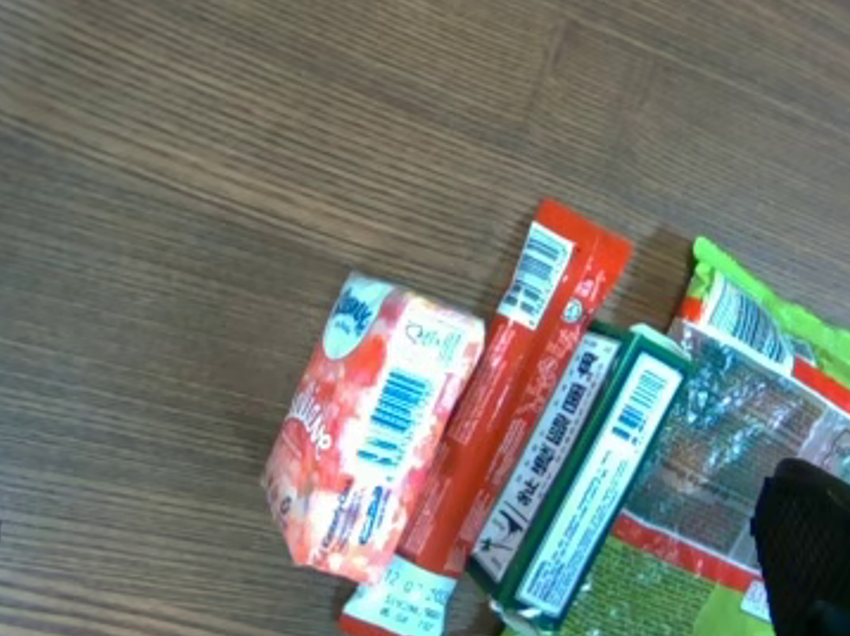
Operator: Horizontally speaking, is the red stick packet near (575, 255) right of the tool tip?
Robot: yes
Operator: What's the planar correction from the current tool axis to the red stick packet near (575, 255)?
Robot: Right 6.5 cm, down 4.6 cm.
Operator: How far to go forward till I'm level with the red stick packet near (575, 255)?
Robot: Approx. 15.4 cm.
